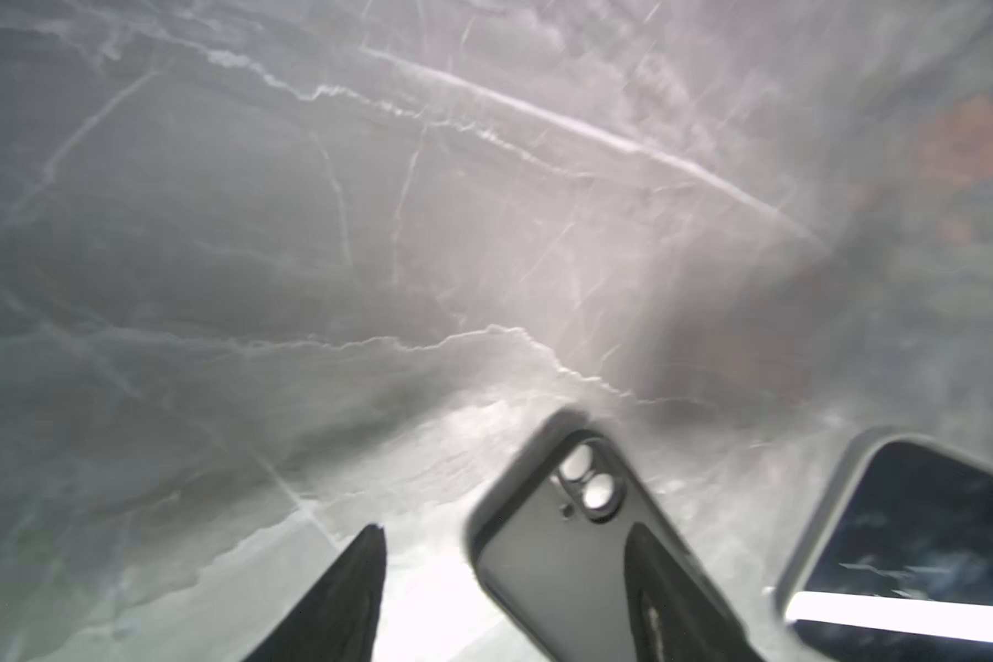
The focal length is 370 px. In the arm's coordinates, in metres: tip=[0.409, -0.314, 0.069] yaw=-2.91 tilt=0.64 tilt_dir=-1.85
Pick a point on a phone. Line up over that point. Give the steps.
Phone: at (582, 561)
Where the gripper would land: (457, 485)
Gap right in the image ≈ 0.058 m
Gap up in the image ≈ -0.038 m
Image right, in the arm's axes = (cos(yaw), sin(yaw)) = (cos(-2.91), sin(-2.91)) = (-0.973, -0.230)
Image up, in the arm's axes = (-sin(yaw), cos(yaw)) = (0.230, -0.973)
Move = gap right * image right + gap up * image up = 0.058 * (-0.973, -0.230) + (-0.038) * (0.230, -0.973) = (-0.065, 0.024) m
New position = tip + move = (0.409, -0.314) + (-0.065, 0.024) = (0.344, -0.290) m
Distance to move = sqrt((-0.065)^2 + 0.024^2) = 0.069 m
Already lined up (within 0.02 m)? 0.069 >= 0.02, so no
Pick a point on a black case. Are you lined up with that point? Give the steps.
Black case: at (549, 564)
Where the gripper would land: (457, 485)
Gap right in the image ≈ 0.041 m
Gap up in the image ≈ -0.036 m
Image right, in the arm's axes = (cos(yaw), sin(yaw)) = (cos(-2.91), sin(-2.91)) = (-0.973, -0.230)
Image up, in the arm's axes = (-sin(yaw), cos(yaw)) = (0.230, -0.973)
Move = gap right * image right + gap up * image up = 0.041 * (-0.973, -0.230) + (-0.036) * (0.230, -0.973) = (-0.048, 0.026) m
New position = tip + move = (0.409, -0.314) + (-0.048, 0.026) = (0.361, -0.288) m
Distance to move = sqrt((-0.048)^2 + 0.026^2) = 0.055 m
Lined up (within 0.02 m)? 0.055 >= 0.02, so no
